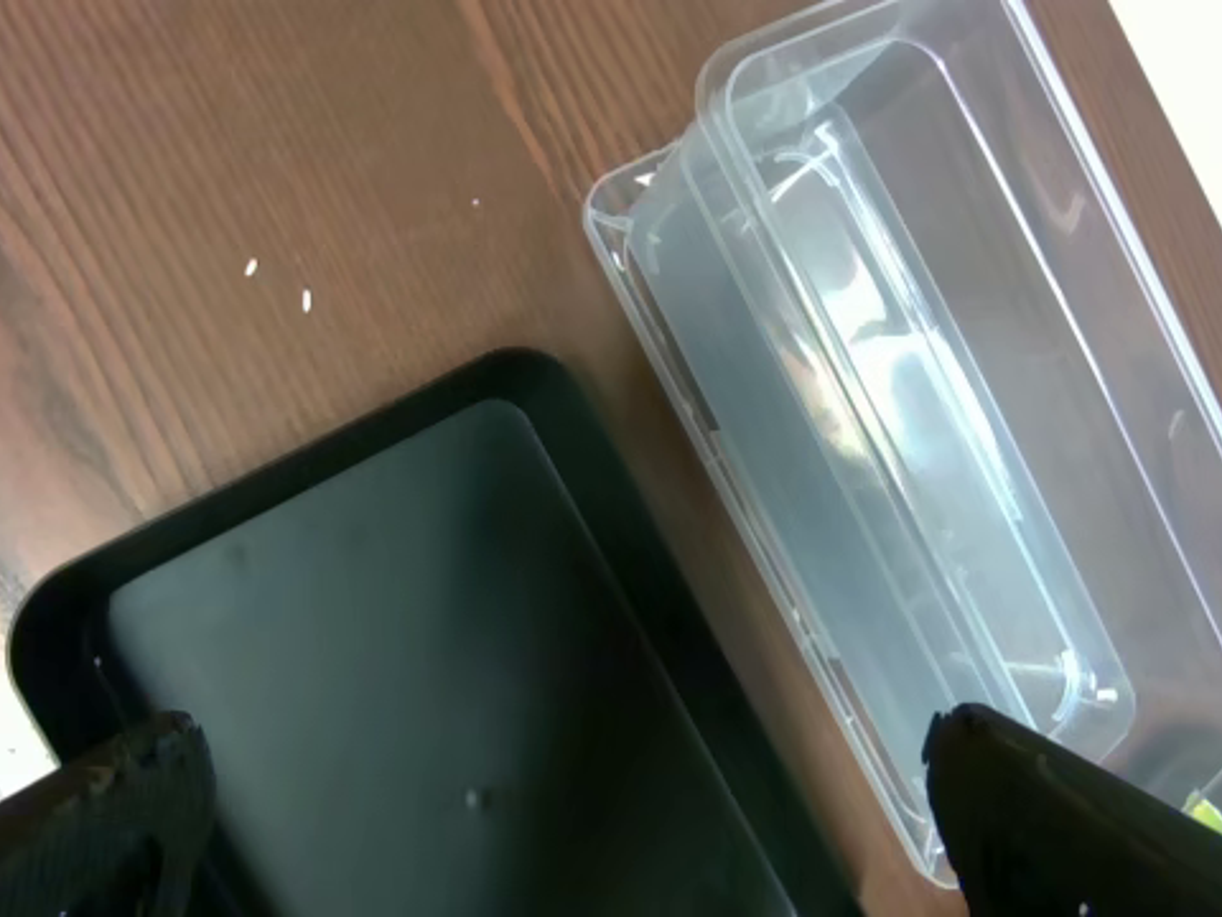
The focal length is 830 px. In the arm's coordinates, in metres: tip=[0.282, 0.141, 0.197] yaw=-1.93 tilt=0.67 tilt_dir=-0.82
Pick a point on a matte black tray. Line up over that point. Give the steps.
Matte black tray: pixel (408, 612)
Spot straight below the gripper: (365, 630)
Offset right in the image: about 0.015 m
Offset up in the image: about 0.006 m
Image right, in the arm's axes = (cos(yaw), sin(yaw)) = (cos(-1.93), sin(-1.93)) = (-0.352, -0.936)
Image up, in the arm's axes = (-sin(yaw), cos(yaw)) = (0.936, -0.352)
Move = offset right * image right + offset up * image up = 0.015 * (-0.352, -0.936) + 0.006 * (0.936, -0.352) = (0.000, -0.016) m
Target = tip + move = (0.282, 0.141) + (0.000, -0.016) = (0.282, 0.125) m
Length of the move = sqrt(0.000^2 + (-0.016)^2) = 0.016 m
Lined up to begin with (within 0.02 m)? 0.016 < 0.02, so yes
